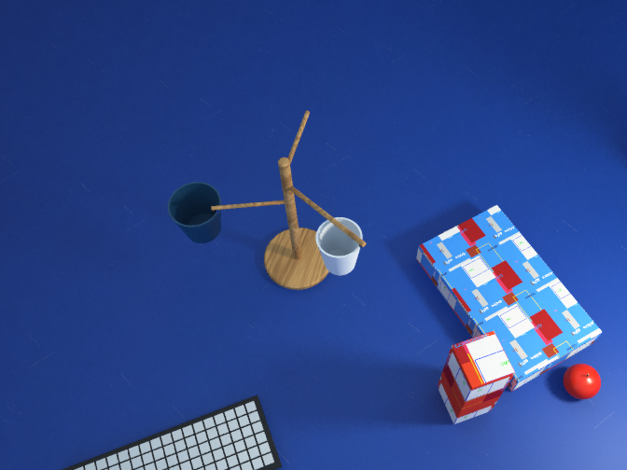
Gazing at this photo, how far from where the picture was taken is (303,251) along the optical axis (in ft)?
4.37

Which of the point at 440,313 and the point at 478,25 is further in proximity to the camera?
the point at 478,25

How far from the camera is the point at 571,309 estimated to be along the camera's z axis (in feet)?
3.92

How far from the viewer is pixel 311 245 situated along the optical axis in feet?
4.38

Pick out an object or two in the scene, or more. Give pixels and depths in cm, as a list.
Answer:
- cup (338, 245): 110.3 cm
- box (474, 377): 99.2 cm

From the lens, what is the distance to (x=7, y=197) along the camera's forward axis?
1.45 m

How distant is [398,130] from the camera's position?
148.7cm

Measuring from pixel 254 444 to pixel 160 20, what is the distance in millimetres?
1091

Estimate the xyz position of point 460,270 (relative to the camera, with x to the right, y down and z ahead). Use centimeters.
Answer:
(27.1, 6.6, 124.5)

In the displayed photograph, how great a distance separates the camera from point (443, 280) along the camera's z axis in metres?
1.24

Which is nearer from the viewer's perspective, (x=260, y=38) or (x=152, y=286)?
(x=152, y=286)

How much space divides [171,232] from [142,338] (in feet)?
0.76

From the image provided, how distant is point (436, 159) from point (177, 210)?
22.65 inches

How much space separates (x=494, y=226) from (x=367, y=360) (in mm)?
354

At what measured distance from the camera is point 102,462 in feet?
3.75

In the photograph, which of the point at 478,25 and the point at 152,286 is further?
the point at 478,25

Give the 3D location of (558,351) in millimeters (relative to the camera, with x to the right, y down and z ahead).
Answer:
(421, 200, 1159)

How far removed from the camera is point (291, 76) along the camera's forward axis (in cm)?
158.2
